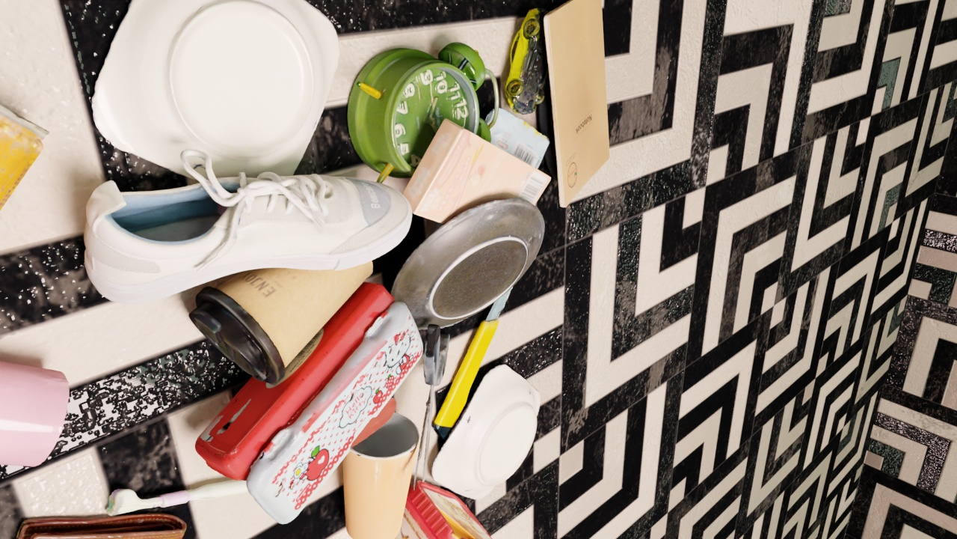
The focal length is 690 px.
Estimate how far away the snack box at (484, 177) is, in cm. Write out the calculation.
Opposite edges: (428, 146), (535, 203)
Actual size across the view ≈ 11.3 cm
Apparent size = √((535 − 428)² + (203 − 146)²) = 121 px
Depth = focal length × actual size ÷ apparent size = 690 × 11.3 ÷ 121 = 64.4 cm
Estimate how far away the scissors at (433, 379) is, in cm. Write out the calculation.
Opposite edges: (436, 325), (416, 484)
Actual size across the view ≈ 16.4 cm
Apparent size = √((436 − 416)² + (484 − 325)²) = 160 px
Depth = focal length × actual size ÷ apparent size = 690 × 16.4 ÷ 160 = 70.7 cm
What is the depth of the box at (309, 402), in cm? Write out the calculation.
Opposite edges: (402, 302), (235, 480)
Actual size across the view ≈ 21.0 cm
Apparent size = √((402 − 235)² + (480 − 302)²) = 244 px
Depth = focal length × actual size ÷ apparent size = 690 × 21.0 ÷ 244 = 59.4 cm
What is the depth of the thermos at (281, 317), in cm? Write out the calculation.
Opposite edges: (370, 263), (269, 385)
Actual size across the view ≈ 13.0 cm
Apparent size = √((370 − 269)² + (385 − 263)²) = 158 px
Depth = focal length × actual size ÷ apparent size = 690 × 13.0 ÷ 158 = 56.8 cm
